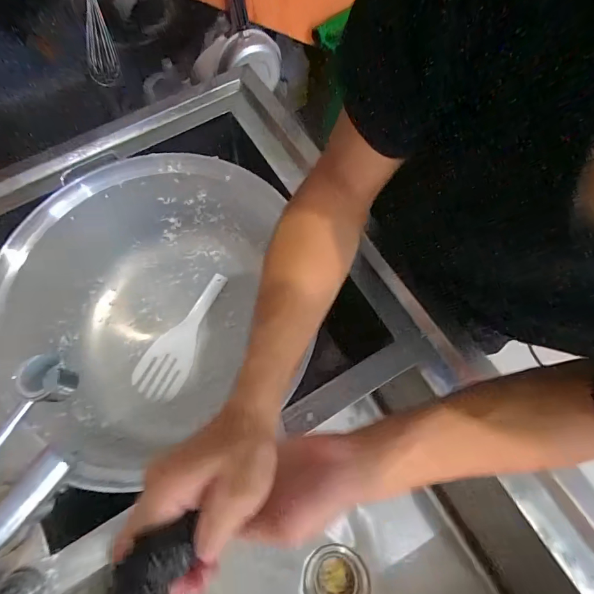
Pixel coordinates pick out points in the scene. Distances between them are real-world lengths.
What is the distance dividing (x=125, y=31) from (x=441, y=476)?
1.207 m

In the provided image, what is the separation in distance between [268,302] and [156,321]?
0.450 metres

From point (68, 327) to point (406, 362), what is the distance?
22.58 inches

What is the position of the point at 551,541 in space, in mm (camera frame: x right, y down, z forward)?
(281, 270, 456)

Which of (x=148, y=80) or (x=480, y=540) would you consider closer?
(x=480, y=540)

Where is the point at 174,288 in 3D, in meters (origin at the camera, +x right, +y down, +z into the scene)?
(-0.250, -0.020, 0.708)

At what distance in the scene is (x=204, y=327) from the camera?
67.9 centimetres

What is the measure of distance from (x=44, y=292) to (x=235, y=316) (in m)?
0.334

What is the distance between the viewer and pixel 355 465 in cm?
33.0

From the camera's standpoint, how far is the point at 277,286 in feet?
1.072

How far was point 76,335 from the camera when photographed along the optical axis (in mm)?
638

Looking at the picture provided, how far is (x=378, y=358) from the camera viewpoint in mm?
512

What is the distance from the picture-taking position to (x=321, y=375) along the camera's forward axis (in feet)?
1.655

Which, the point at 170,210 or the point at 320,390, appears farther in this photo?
the point at 170,210

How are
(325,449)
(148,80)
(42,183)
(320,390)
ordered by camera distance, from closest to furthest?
(325,449) → (320,390) → (42,183) → (148,80)

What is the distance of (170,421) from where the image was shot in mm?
611

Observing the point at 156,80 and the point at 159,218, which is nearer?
the point at 159,218

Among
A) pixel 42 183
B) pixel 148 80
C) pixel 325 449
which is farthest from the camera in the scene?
pixel 148 80

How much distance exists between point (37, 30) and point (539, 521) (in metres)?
1.292

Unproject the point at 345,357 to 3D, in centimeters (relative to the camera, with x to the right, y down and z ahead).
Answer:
(6.3, 7.9, 51.3)

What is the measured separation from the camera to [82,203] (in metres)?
0.557

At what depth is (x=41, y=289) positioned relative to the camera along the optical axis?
57.6cm

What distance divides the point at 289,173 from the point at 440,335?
334mm
